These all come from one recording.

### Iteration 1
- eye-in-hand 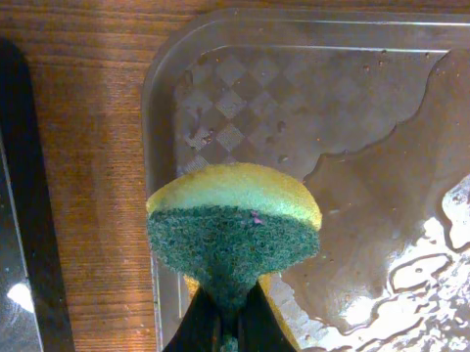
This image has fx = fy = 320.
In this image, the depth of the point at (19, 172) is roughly 14.9 cm.
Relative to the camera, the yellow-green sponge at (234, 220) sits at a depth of 7.3 cm.

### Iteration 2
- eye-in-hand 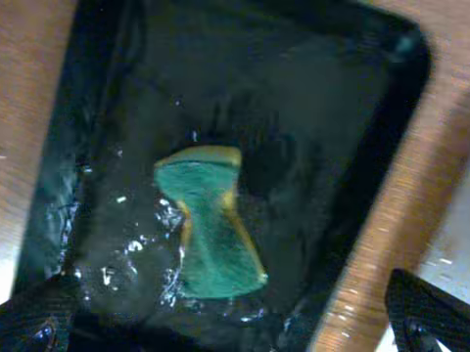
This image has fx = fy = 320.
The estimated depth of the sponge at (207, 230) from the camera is 19.2 cm.
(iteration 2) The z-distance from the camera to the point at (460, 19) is 19.4 cm.
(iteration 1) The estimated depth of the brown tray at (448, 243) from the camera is 20.4 cm.
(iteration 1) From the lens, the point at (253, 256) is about 7.8 cm away.
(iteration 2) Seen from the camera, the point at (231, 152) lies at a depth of 18.8 cm.
